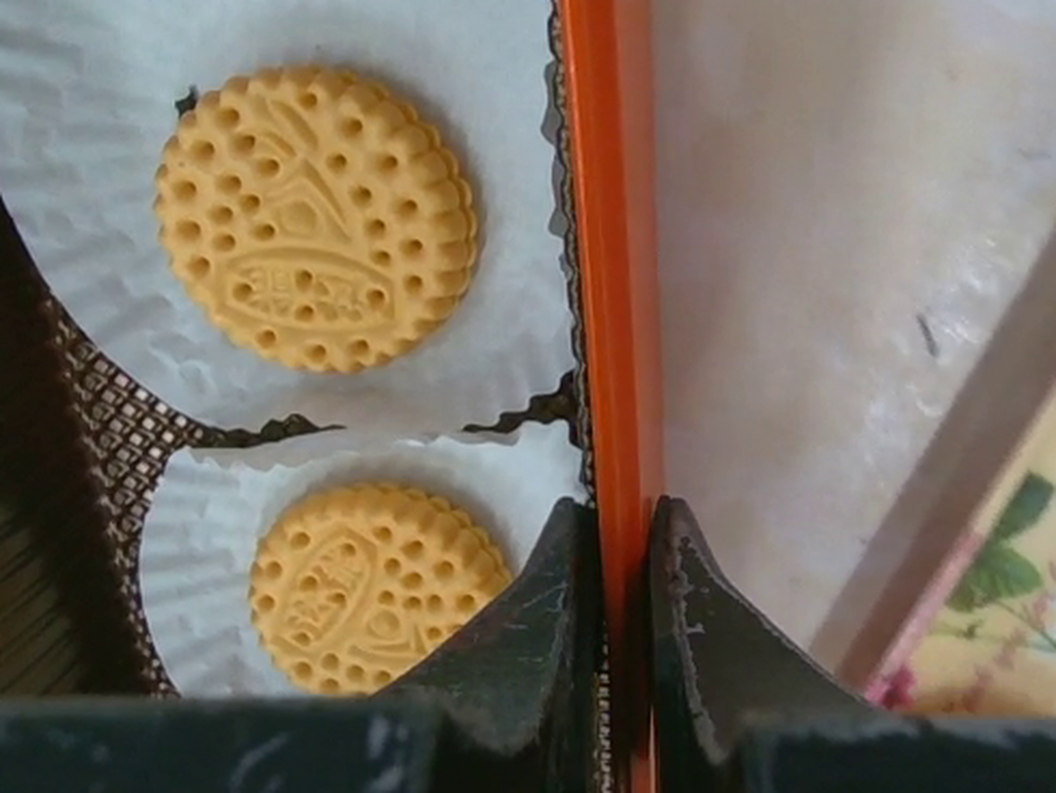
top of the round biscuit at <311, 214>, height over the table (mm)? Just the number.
16
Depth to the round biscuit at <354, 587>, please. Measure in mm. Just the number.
161
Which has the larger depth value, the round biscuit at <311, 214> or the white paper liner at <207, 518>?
white paper liner
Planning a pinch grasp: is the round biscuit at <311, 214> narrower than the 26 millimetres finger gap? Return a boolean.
False
